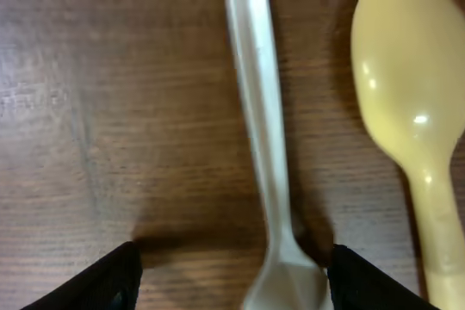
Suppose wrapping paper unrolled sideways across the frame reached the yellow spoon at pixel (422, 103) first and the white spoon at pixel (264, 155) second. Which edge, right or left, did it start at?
Right.
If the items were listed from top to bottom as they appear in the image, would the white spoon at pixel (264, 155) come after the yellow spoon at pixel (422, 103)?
Yes.
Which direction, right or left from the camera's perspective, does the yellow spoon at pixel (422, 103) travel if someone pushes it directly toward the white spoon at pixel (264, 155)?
Left.
